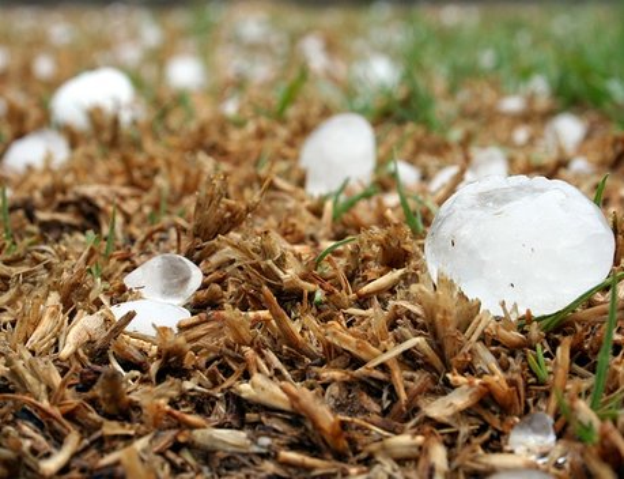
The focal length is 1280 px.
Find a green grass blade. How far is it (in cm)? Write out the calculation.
Position in the image: (605, 349)
Edges: (594, 410), (615, 276)
Apparent span = √((615 - 594)² + (410 - 276)²) = 136 px
True span ≈ 2.7 cm
Depth = focal length × true span / apparent span = 1280 × 2.7 / 136 = 25.4 cm
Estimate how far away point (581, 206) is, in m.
0.286
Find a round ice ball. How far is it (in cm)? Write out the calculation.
Position in the image: (521, 242)
Edges: (427, 237), (613, 248)
Apparent span = √((613 - 427)² + (248 - 237)²) = 186 px
True span ≈ 4.2 cm
Depth = focal length × true span / apparent span = 1280 × 4.2 / 186 = 28.9 cm
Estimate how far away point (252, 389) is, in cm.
27.6
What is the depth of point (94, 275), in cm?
32.6
